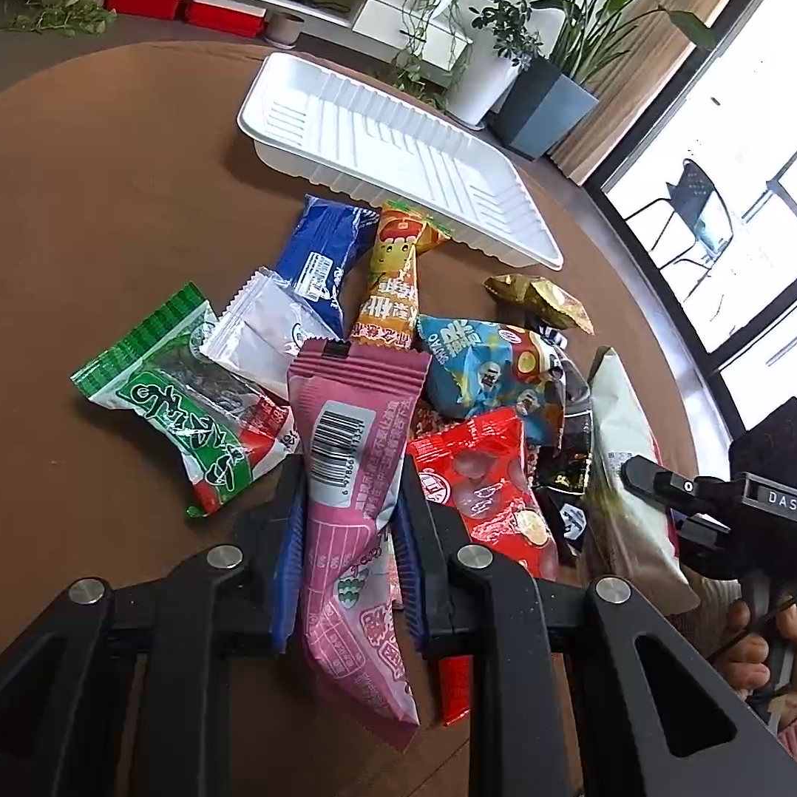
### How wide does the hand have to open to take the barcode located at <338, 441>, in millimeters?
About 11 mm across.

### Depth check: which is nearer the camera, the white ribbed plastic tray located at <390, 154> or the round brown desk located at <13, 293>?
The round brown desk is the nearer one.

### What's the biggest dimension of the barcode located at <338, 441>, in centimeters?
It comes to about 2.3 cm.

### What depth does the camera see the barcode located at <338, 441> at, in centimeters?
It's roughly 10.0 cm from the lens.

